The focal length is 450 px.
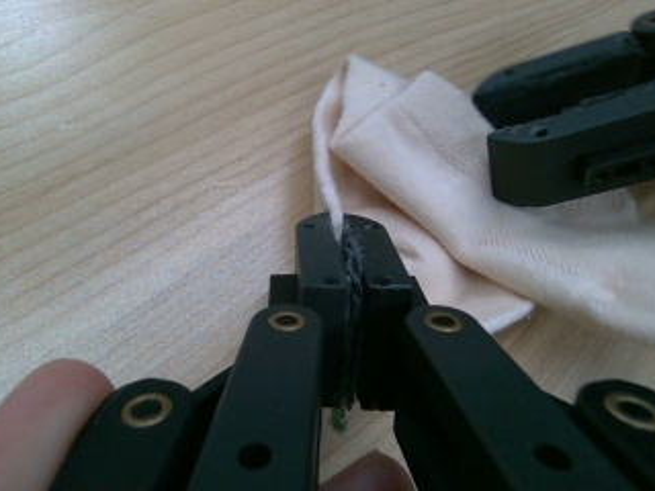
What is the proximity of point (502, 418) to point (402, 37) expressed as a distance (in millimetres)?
158

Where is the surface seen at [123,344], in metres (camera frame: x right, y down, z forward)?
(-0.043, 0.021, 0.091)

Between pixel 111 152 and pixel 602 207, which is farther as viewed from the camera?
pixel 602 207

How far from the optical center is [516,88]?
0.405 feet

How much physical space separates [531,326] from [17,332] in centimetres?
12.5

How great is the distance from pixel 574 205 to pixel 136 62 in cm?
13.4

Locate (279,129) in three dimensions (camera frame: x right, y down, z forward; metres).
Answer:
(-0.015, -0.035, 0.132)

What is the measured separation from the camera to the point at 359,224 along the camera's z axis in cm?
9.6

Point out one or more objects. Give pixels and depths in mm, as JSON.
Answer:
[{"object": "sock", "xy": [432, 174], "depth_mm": 110}]

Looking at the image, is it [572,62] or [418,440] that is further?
[572,62]

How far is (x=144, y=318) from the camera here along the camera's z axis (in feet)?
0.31

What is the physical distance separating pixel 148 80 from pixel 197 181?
37 millimetres

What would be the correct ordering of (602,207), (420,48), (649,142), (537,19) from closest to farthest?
(649,142) < (602,207) < (420,48) < (537,19)

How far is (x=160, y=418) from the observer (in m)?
0.06

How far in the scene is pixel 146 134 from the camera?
117mm

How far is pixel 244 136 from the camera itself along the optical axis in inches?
5.00

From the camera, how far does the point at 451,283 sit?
0.11 metres

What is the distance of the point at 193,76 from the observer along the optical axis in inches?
5.17
